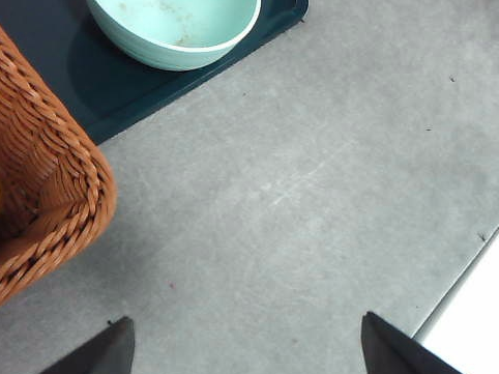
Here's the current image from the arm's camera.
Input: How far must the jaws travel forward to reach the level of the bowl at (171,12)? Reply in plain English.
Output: Close to 28.7cm.
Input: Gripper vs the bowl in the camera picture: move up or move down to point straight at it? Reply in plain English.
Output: I'd say up.
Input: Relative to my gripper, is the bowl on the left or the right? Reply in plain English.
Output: Left, I think.
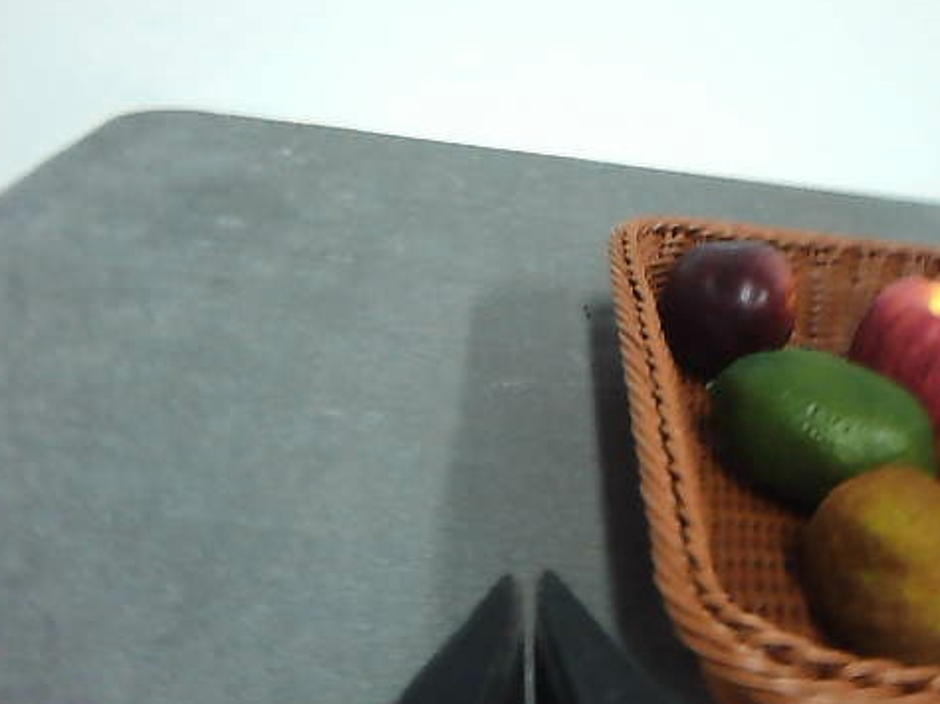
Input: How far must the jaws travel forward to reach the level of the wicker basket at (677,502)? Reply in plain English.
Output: Close to 11.9cm.
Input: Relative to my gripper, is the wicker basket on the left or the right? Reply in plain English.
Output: Right, I think.
